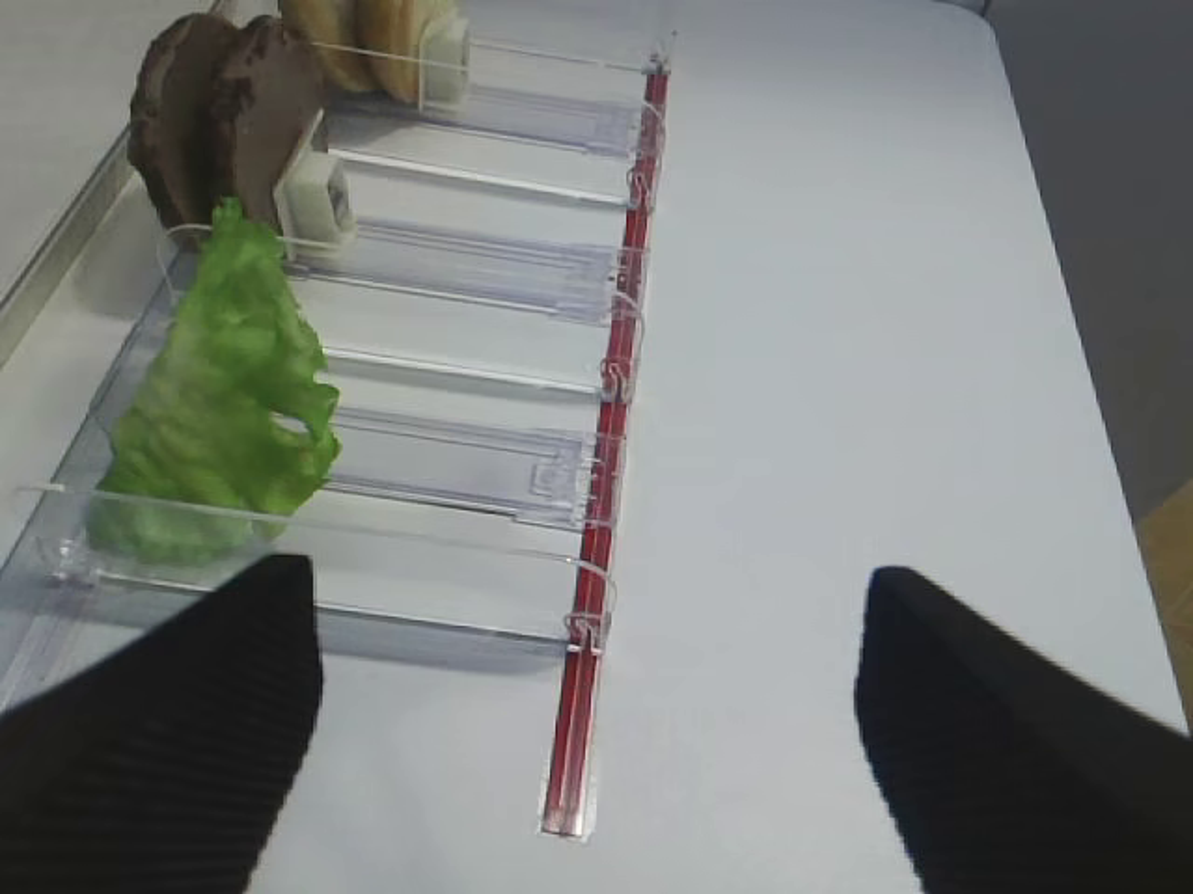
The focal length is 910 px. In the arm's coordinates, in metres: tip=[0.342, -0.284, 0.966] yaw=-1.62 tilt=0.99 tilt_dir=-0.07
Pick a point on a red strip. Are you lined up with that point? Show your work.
Red strip: pixel (573, 725)
Where the gripper would land if lowered vertically: (569, 850)
Error right in the picture: about 0.000 m
Error up in the picture: about 0.035 m
Picture right, in the arm's axes = (cos(yaw), sin(yaw)) = (cos(-1.62), sin(-1.62)) = (-0.049, -0.999)
Picture up, in the arm's axes = (-sin(yaw), cos(yaw)) = (0.999, -0.049)
Move = error right * picture right + error up * picture up = 0.000 * (-0.049, -0.999) + 0.035 * (0.999, -0.049) = (0.035, -0.002) m
Target = tip + move = (0.342, -0.284) + (0.035, -0.002) = (0.377, -0.286) m
Length of the move = sqrt(0.035^2 + (-0.002)^2) = 0.035 m
Lined up (within 0.02 m)? 0.035 >= 0.02, so no
